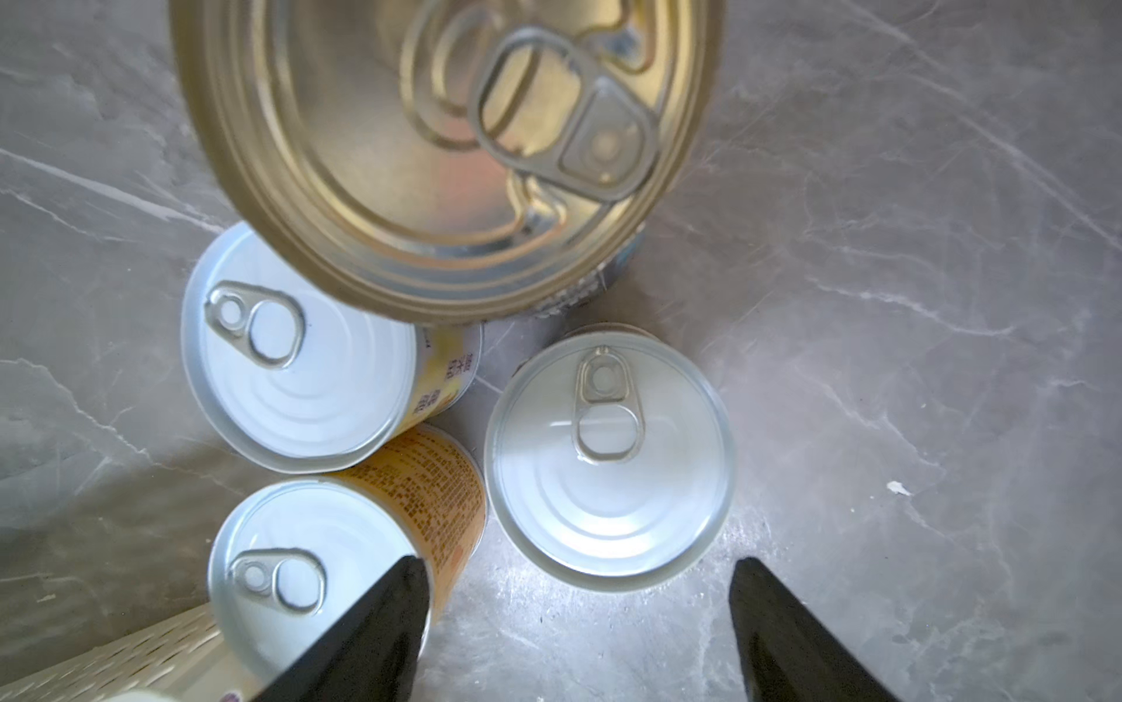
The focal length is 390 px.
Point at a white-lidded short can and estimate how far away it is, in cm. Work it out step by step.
Pixel: (609, 454)
Opposite edges: (609, 329), (609, 591)
Span in pixels = 591 - 329 = 262 px
True span: about 7.7 cm
Depth = focal length * true span / span in pixels = 390 * 7.7 / 262 = 11.5 cm
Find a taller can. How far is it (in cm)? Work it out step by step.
Pixel: (446, 150)
Opposite edges: (210, 161), (682, 161)
Span in pixels = 682 - 210 = 472 px
True span: about 8.0 cm
Depth = focal length * true span / span in pixels = 390 * 8.0 / 472 = 6.6 cm
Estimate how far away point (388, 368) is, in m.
0.122
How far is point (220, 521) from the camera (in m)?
0.201
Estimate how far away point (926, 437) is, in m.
0.174
